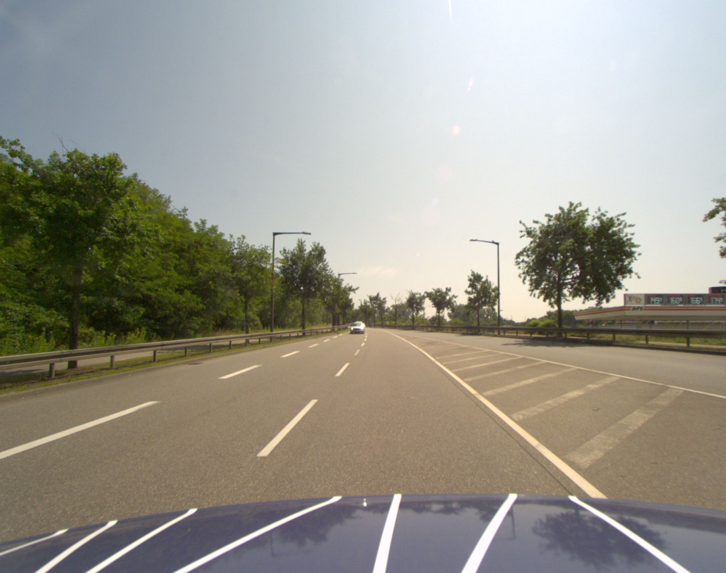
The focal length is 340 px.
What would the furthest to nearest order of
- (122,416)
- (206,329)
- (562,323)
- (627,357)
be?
(206,329)
(562,323)
(627,357)
(122,416)

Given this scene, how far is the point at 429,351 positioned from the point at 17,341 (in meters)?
18.8

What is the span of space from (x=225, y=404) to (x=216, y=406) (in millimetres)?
183

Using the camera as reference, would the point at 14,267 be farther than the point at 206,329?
No

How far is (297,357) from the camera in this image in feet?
54.6

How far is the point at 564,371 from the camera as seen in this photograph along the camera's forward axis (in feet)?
31.2

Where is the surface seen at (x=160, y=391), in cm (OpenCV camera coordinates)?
(-519, 276, 923)

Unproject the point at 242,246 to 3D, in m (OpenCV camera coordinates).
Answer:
(-7.40, -2.40, 22.91)

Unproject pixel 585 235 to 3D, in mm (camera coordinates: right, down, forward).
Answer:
(13804, -3158, 20187)

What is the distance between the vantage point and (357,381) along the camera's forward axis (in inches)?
377

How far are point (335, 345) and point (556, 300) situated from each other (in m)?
16.9

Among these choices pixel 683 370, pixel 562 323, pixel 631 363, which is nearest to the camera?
pixel 683 370

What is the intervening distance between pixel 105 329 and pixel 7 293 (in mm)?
3865

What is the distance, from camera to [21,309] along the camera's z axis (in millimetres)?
17528

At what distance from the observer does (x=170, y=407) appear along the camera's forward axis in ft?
24.3

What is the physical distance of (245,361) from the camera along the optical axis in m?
15.7

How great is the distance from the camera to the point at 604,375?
8.50m

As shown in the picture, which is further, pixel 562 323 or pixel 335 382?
pixel 562 323

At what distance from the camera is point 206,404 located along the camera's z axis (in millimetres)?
7554

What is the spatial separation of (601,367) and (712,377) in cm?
261

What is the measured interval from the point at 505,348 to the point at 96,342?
20.6m

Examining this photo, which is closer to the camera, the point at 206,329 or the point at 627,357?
the point at 627,357

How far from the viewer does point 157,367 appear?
13094mm
